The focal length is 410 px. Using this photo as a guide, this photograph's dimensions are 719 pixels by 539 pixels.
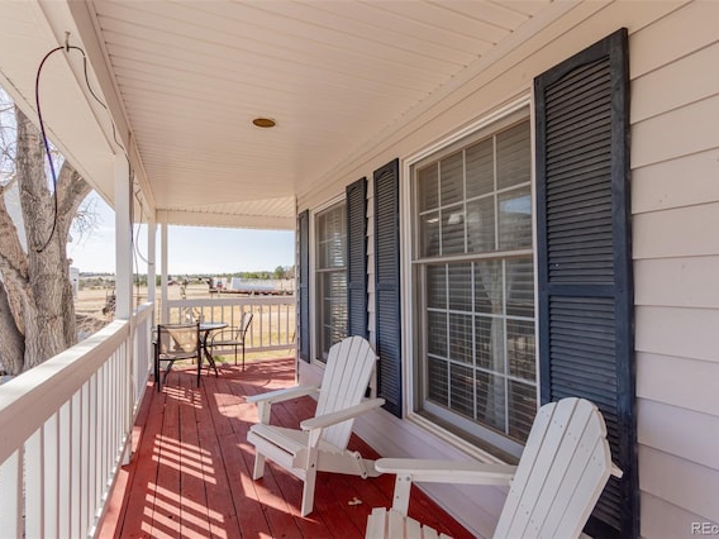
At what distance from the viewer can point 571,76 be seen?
1552 millimetres

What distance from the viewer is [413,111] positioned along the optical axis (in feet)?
8.54

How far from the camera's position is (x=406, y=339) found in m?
2.73

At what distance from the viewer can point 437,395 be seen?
2.58m

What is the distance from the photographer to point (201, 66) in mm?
2081

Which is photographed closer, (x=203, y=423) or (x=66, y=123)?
(x=66, y=123)

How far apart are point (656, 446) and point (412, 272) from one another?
1.61m

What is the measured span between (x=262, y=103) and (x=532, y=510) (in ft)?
8.18

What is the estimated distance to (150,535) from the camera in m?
2.12

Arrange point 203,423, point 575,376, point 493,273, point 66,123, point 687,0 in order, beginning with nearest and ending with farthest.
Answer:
point 687,0, point 575,376, point 493,273, point 66,123, point 203,423

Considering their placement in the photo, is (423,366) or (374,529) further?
(423,366)

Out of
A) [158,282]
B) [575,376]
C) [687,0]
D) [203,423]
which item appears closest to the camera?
[687,0]

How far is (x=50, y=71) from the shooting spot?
72.8 inches

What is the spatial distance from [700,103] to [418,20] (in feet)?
3.55

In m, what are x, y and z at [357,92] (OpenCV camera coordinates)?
(-0.01, -1.04, 2.41)

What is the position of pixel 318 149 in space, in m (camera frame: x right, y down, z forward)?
(-0.35, -1.02, 3.49)

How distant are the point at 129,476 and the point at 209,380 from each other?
262 cm

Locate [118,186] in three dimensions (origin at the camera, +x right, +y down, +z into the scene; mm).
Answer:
(-1683, -580, 2884)

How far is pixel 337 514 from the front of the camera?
230 centimetres

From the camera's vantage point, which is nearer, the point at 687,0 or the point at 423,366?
the point at 687,0

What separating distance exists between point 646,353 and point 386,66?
1.73 m

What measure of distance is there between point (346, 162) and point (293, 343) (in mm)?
4344

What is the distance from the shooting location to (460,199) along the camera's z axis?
7.56 ft
